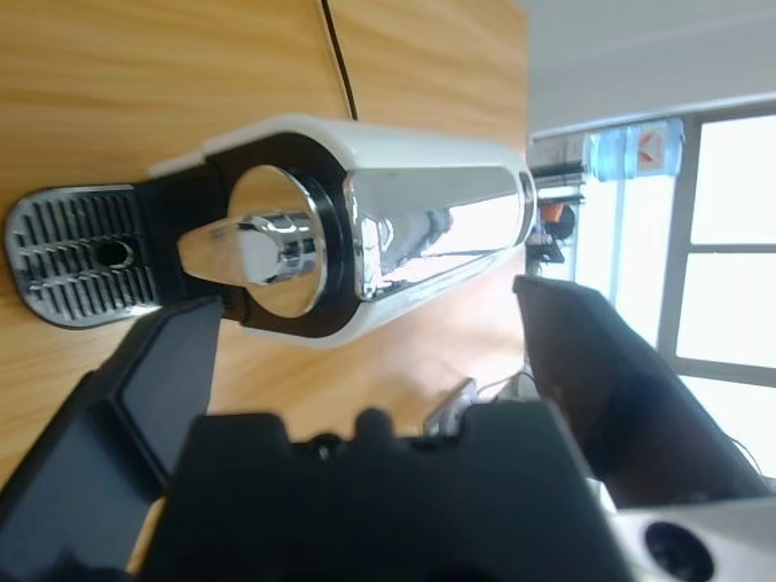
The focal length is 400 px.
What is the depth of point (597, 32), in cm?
152.1
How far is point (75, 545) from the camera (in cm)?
6.6
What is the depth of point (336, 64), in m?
0.422
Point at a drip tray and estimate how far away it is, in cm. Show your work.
Pixel: (75, 242)
Edge pixels: (62, 187), (94, 325)
Size in the image = √((94 − 62)² + (325 − 187)²) = 142 px
True size ≈ 8.3 cm
Depth = focal length × true size / size in the image = 400 × 8.3 / 142 = 23.4 cm
